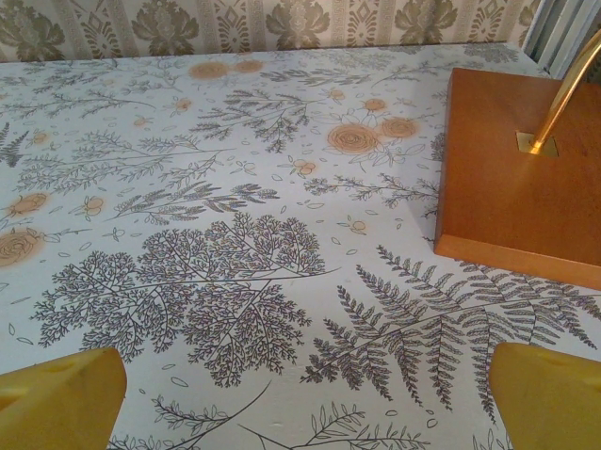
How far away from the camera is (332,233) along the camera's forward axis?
22.6 cm

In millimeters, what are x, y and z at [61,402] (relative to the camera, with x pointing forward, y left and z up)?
(72, 47, -35)

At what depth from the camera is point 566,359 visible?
0.259 ft

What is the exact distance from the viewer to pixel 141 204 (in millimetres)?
245

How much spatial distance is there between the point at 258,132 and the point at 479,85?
0.642ft

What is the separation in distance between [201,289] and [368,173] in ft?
0.462

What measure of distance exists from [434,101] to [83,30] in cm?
36.9

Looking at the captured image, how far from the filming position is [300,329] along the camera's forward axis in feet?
0.603

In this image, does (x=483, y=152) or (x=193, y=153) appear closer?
(x=483, y=152)

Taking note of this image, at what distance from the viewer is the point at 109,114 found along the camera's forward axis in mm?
322

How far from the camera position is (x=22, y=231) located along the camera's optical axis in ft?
0.756

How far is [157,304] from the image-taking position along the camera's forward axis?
0.194m

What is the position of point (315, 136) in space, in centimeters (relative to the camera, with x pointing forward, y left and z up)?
(29.5, -1.2, 7.1)

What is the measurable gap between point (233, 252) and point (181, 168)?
0.092 meters

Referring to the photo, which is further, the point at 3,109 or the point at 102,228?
the point at 3,109

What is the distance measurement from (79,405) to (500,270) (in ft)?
0.674

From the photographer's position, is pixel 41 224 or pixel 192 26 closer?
pixel 41 224

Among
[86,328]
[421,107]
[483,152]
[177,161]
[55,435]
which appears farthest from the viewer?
[421,107]

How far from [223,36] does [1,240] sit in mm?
298

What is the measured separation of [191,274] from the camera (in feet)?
0.679

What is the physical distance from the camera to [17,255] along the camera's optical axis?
0.217 metres

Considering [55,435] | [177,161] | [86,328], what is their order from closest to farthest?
[55,435]
[86,328]
[177,161]

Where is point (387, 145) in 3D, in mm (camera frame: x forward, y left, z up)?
(286, -68, 62)
